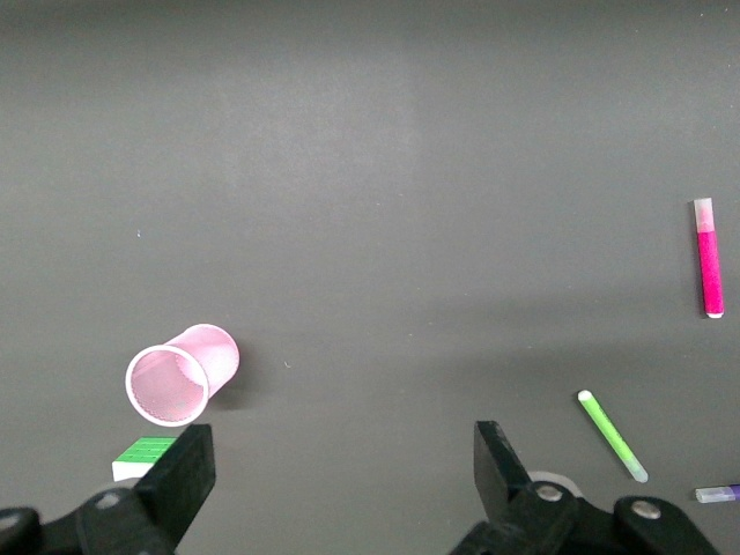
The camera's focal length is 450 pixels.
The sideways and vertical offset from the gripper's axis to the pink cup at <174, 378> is 22.5 cm to the left and 8.2 cm down.
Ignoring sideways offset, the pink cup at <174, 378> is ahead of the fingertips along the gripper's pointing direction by 35.4 cm.
